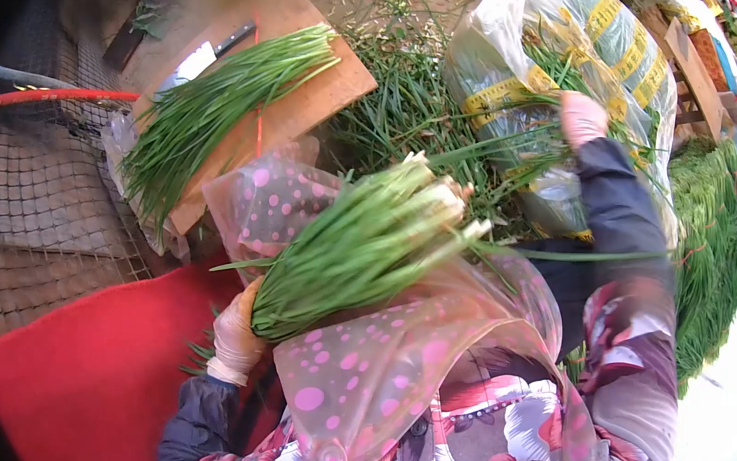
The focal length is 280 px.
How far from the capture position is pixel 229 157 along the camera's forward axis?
442 millimetres

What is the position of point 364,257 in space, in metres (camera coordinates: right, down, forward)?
(-0.004, 0.025, 0.261)

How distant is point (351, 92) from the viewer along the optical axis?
42.7 cm

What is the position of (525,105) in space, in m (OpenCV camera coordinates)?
(0.275, -0.227, 0.411)

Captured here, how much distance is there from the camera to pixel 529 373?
0.18 metres

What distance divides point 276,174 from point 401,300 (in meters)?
0.23

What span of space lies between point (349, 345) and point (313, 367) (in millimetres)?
39

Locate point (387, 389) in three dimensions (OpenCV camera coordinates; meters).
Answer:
(0.012, 0.116, 0.182)

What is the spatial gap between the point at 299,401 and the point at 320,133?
61.0 centimetres

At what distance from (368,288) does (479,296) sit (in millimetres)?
155

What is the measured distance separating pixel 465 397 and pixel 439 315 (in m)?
0.10

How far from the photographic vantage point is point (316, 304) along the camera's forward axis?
28.1 cm

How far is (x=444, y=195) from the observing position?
10.01 inches

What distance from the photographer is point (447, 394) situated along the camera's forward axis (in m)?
0.17

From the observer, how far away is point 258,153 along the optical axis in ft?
1.43

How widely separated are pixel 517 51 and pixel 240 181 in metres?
0.45

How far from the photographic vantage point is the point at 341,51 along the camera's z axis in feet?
1.38

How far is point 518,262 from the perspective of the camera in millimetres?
459
